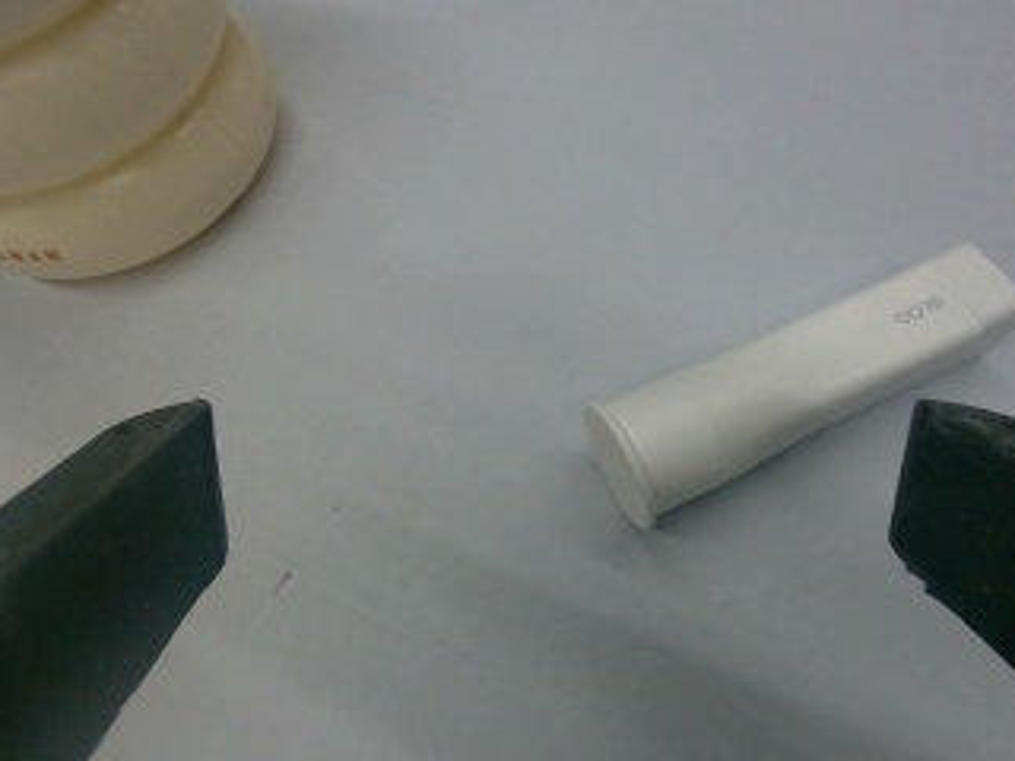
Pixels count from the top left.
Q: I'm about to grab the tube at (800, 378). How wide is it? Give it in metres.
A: 0.020
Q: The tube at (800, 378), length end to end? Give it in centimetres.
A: 8.5
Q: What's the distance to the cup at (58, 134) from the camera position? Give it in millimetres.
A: 148
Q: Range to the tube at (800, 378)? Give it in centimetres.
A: 12.5
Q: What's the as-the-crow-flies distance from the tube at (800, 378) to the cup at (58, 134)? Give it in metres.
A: 0.160
